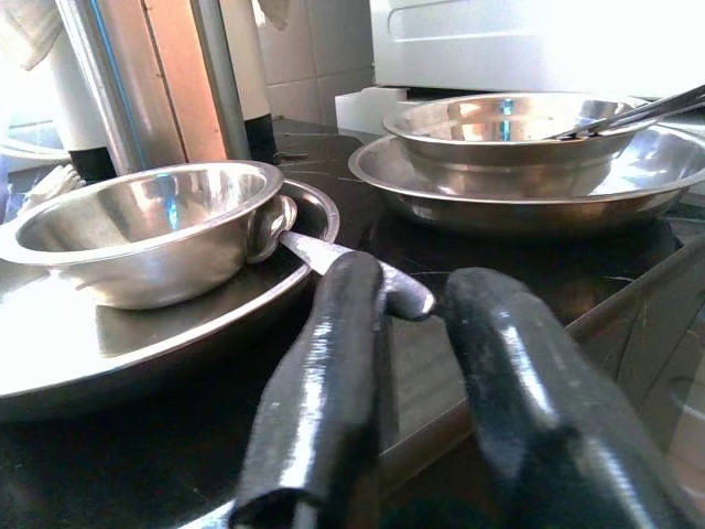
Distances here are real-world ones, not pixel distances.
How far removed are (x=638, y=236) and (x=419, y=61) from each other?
1.149ft

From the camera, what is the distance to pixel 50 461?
0.462 ft

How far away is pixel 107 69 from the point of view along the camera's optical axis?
0.311 metres

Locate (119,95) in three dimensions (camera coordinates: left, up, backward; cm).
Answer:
(17.7, 12.6, -32.1)

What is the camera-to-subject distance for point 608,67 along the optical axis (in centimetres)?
32.9

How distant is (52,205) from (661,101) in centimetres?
28.3

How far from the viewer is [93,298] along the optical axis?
19.1cm

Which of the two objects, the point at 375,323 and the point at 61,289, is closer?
the point at 375,323

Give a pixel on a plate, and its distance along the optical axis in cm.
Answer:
(529, 187), 24.0 cm

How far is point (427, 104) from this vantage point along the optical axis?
297 millimetres

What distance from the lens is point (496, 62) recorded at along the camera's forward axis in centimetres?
41.6

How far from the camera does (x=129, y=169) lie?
348mm

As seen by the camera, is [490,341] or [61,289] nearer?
[490,341]

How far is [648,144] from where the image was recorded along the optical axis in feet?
0.863

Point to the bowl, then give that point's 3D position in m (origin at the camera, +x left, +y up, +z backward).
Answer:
[142,225], at (0.118, 0.022, -0.239)

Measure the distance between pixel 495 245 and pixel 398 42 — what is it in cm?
37.7

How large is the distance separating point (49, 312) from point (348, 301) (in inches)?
7.72

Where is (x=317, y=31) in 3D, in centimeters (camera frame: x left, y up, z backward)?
(6.3, 35.8, -66.9)

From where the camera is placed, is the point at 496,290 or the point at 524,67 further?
the point at 524,67

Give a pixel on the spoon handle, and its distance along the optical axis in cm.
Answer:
(320, 251), 16.7 cm
